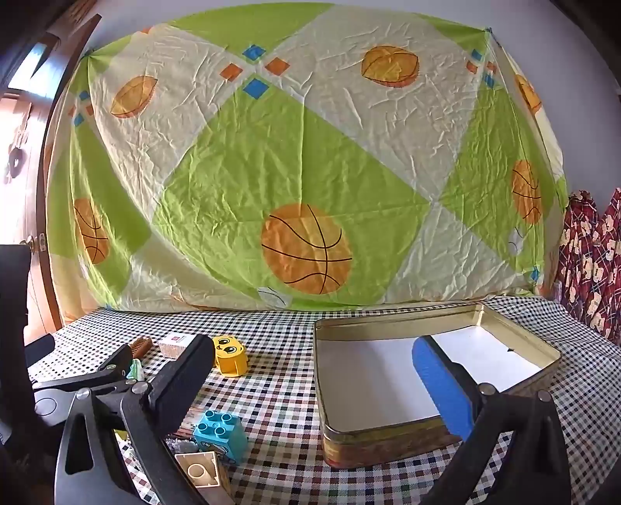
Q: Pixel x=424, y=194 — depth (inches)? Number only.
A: 15.5
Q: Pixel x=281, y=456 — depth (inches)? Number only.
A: 6.2
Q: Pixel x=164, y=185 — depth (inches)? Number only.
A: 14.6
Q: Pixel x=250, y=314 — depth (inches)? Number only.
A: 18.2
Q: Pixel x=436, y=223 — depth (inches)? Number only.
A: 16.0
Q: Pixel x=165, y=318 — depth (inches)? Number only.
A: 17.1
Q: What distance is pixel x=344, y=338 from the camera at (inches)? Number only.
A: 13.0
